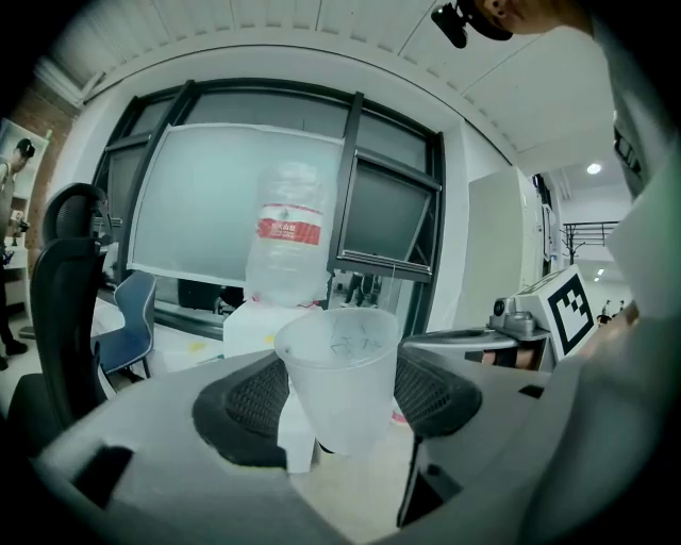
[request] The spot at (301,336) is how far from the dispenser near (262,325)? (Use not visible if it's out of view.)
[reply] Somewhere around 35.5 cm.
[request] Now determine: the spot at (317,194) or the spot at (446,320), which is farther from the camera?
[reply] Probably the spot at (446,320).
